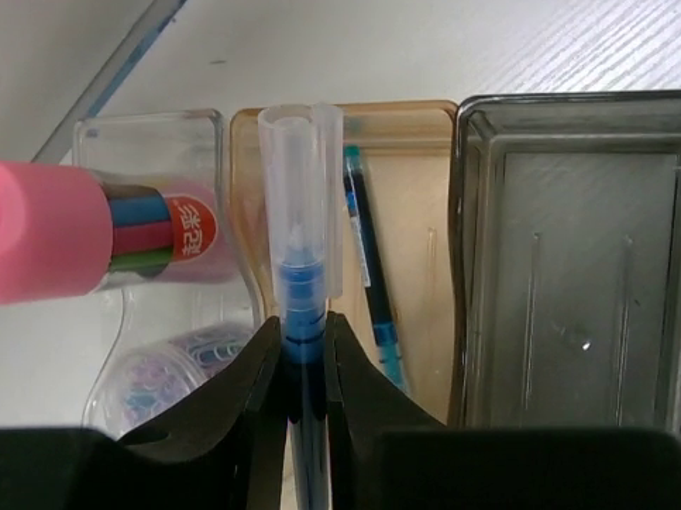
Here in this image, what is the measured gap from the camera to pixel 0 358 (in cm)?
35.7

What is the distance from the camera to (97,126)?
21.8cm

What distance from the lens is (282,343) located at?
0.124 metres

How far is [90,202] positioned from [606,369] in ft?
0.624

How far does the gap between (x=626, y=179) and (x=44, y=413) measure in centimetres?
34.7

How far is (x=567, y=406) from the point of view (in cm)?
21.7

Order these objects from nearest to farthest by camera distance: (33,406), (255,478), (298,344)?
(255,478), (298,344), (33,406)

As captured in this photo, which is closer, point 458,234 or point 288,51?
point 458,234

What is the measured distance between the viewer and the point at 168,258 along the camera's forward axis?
196 mm

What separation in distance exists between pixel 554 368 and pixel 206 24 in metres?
0.223

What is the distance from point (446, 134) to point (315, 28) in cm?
7.9

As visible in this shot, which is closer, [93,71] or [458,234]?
[458,234]

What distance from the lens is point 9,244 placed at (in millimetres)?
145

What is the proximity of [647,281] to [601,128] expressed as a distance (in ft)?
0.194

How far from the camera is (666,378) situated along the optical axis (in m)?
0.203

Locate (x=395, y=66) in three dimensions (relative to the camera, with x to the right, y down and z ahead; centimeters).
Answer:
(2.3, -7.9, 23.3)

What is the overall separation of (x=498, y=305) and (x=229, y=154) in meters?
0.120

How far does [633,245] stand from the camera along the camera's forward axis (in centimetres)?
20.3

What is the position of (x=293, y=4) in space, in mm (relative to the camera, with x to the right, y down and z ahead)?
(-21, -113, 250)

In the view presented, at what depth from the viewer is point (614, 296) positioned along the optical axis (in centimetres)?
20.7

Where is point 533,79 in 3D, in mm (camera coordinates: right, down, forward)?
(73, -67, 213)

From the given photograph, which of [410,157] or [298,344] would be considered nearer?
[298,344]

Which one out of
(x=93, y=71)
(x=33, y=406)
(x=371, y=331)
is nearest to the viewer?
(x=371, y=331)
